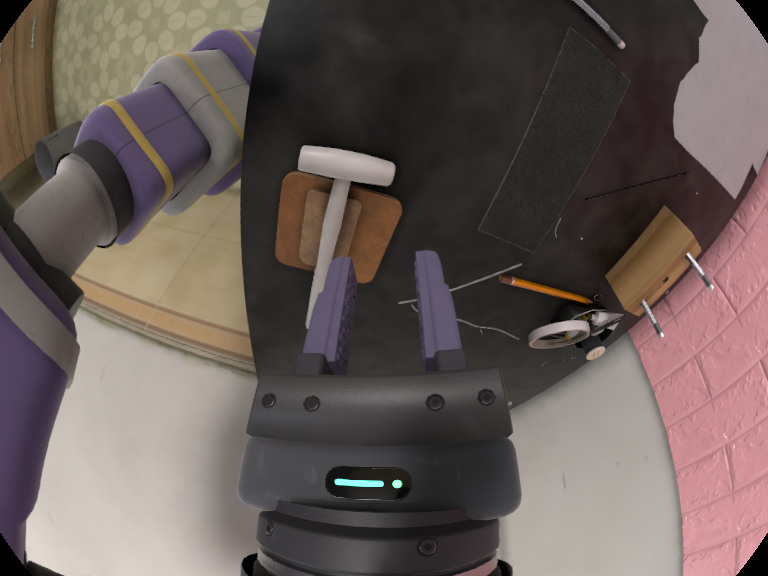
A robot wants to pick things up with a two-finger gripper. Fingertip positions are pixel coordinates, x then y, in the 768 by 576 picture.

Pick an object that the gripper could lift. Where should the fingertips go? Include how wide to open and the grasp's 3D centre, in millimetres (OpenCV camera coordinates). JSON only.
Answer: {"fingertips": [[544, 300], [562, 280]], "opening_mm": 36, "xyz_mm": [199, 3, 281]}

